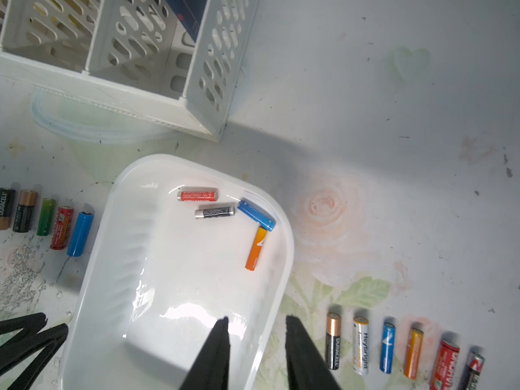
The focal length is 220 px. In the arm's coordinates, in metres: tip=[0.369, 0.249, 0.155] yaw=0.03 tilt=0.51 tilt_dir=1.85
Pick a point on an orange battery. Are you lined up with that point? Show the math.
Orange battery: at (260, 236)
Going straight down, the gripper lands at: (269, 255)
Gap right in the image ~ -0.008 m
Gap up in the image ~ 0.019 m
Image right, in the arm's axes = (cos(yaw), sin(yaw)) = (cos(0.03), sin(0.03)) = (1.000, 0.030)
Image up, in the arm's axes = (-sin(yaw), cos(yaw)) = (-0.030, 1.000)
Move = gap right * image right + gap up * image up = -0.008 * (1.000, 0.030) + 0.019 * (-0.030, 1.000) = (-0.009, 0.019) m
New position = tip + move = (0.369, 0.249) + (-0.009, 0.019) = (0.360, 0.268) m
Distance to move = sqrt((-0.009)**2 + 0.019**2) = 0.021 m
Lined up (within 0.02 m)? 0.021 >= 0.02, so no
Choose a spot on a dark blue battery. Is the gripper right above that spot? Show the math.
Dark blue battery: at (85, 217)
Going straight down, the gripper lands at: (269, 255)
Gap right in the image ~ -0.216 m
Gap up in the image ~ 0.034 m
Image right, in the arm's axes = (cos(yaw), sin(yaw)) = (cos(0.03), sin(0.03)) = (1.000, 0.030)
Image up, in the arm's axes = (-sin(yaw), cos(yaw)) = (-0.030, 1.000)
Move = gap right * image right + gap up * image up = -0.216 * (1.000, 0.030) + 0.034 * (-0.030, 1.000) = (-0.217, 0.028) m
New position = tip + move = (0.369, 0.249) + (-0.217, 0.028) = (0.152, 0.277) m
Distance to move = sqrt((-0.217)**2 + 0.028**2) = 0.219 m
Lined up (within 0.02 m)? 0.219 >= 0.02, so no
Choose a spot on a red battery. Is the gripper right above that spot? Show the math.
Red battery: at (65, 212)
Going straight down, the gripper lands at: (269, 255)
Gap right in the image ~ -0.244 m
Gap up in the image ~ 0.039 m
Image right, in the arm's axes = (cos(yaw), sin(yaw)) = (cos(0.03), sin(0.03)) = (1.000, 0.030)
Image up, in the arm's axes = (-sin(yaw), cos(yaw)) = (-0.030, 1.000)
Move = gap right * image right + gap up * image up = -0.244 * (1.000, 0.030) + 0.039 * (-0.030, 1.000) = (-0.245, 0.032) m
New position = tip + move = (0.369, 0.249) + (-0.245, 0.032) = (0.124, 0.281) m
Distance to move = sqrt((-0.245)**2 + 0.032**2) = 0.247 m
Lined up (within 0.02 m)? 0.247 >= 0.02, so no
